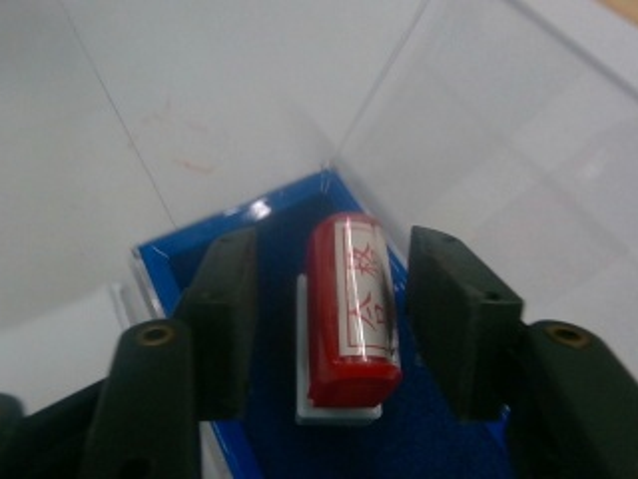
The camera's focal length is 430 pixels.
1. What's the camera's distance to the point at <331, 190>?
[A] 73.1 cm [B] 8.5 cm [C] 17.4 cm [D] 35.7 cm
[C] 17.4 cm
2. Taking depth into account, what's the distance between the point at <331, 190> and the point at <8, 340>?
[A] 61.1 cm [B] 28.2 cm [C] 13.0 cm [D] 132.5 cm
[C] 13.0 cm
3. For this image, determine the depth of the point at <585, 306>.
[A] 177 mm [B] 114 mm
[A] 177 mm
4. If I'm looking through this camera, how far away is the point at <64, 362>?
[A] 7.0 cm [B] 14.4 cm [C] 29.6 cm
[B] 14.4 cm
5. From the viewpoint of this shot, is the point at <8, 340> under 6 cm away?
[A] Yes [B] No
[B] No
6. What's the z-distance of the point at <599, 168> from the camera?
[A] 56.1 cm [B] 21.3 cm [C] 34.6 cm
[B] 21.3 cm
